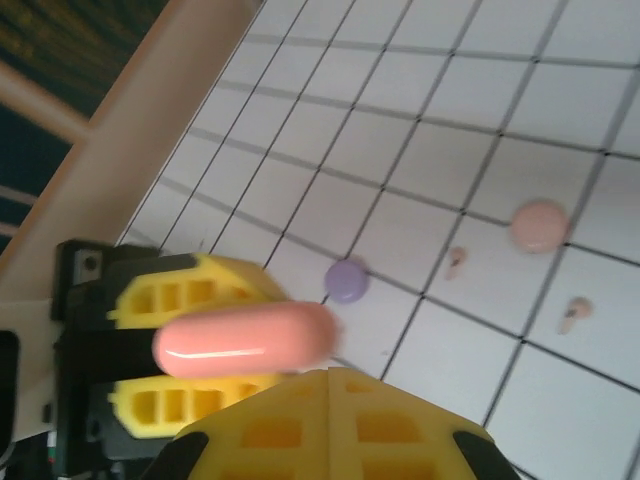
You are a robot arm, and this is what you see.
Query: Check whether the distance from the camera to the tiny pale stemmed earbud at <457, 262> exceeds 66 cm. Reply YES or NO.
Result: NO
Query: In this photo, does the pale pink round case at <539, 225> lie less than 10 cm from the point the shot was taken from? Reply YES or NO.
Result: NO
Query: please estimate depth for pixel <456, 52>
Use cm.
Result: Depth: 49.8 cm.
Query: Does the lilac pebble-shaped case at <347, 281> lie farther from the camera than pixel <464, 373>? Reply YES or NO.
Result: YES
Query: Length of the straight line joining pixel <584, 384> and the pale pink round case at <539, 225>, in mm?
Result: Around 143 mm.
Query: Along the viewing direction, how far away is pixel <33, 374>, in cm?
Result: Pixel <33, 374> sits about 14.8 cm away.
